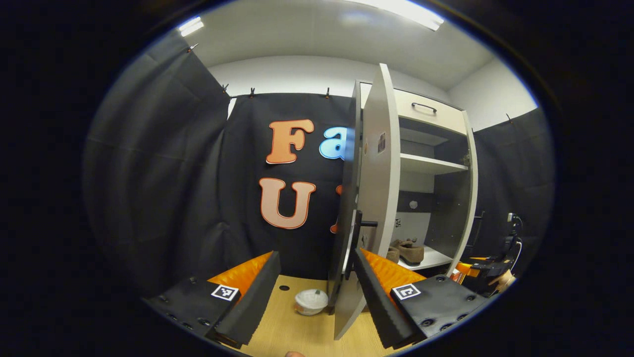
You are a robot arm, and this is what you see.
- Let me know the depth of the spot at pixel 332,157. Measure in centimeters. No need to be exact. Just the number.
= 86
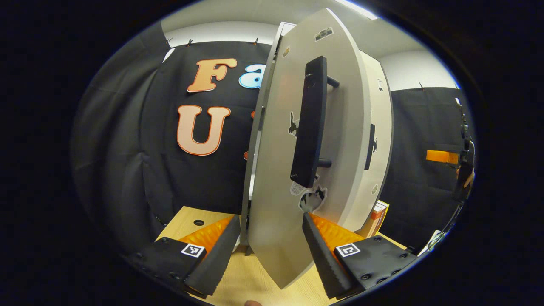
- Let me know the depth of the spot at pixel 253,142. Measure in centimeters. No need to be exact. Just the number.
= 34
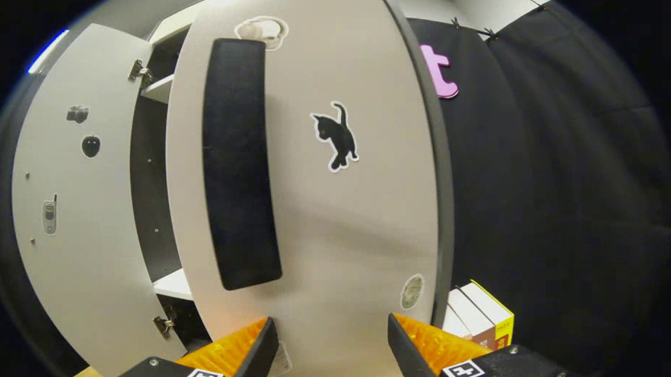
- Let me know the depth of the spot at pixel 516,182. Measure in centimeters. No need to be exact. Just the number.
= 68
